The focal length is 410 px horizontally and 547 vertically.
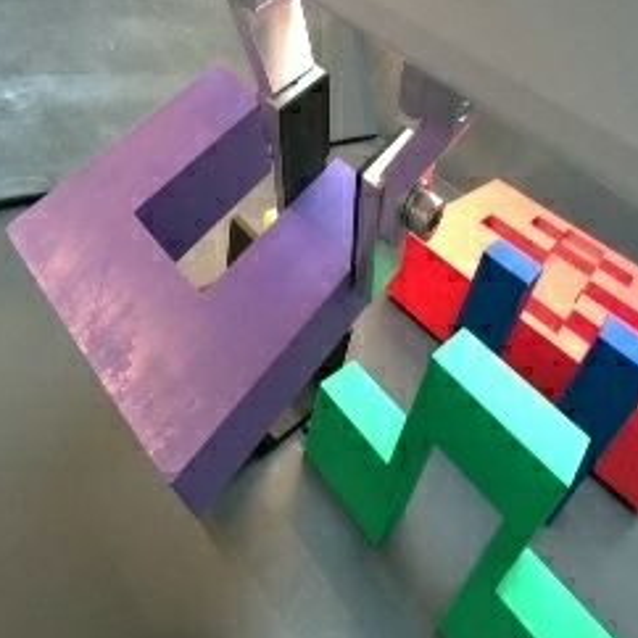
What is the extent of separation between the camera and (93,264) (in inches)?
5.11

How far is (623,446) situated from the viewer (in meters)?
0.28

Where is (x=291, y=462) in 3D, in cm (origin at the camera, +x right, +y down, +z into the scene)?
(-1.7, 6.5, 24.7)

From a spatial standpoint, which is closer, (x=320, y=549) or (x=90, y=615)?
(x=90, y=615)

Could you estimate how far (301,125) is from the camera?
0.14 m

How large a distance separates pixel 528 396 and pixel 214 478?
5.09 inches

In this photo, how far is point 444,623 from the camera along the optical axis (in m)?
0.20

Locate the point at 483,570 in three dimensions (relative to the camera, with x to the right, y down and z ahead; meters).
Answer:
(0.072, 0.082, 0.178)

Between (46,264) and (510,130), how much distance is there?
23.30 inches

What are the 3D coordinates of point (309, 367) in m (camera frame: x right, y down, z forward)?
(-0.003, 0.012, 0.140)

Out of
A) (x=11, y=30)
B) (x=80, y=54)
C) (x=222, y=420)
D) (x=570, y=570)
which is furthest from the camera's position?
(x=80, y=54)

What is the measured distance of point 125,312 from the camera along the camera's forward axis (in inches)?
4.84

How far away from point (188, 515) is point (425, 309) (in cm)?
23.6

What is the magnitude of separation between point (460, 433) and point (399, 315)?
0.21 meters

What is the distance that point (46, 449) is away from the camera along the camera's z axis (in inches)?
8.44

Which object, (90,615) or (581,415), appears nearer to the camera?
(90,615)

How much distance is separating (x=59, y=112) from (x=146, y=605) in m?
0.33

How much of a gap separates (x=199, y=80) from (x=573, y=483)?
26.5 cm

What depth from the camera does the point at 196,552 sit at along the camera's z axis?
0.20m

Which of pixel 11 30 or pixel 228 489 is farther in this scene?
pixel 11 30

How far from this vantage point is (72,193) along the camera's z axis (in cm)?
14.3

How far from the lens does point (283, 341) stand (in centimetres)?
12.1

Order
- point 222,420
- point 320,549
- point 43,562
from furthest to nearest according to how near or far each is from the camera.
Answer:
point 320,549
point 43,562
point 222,420
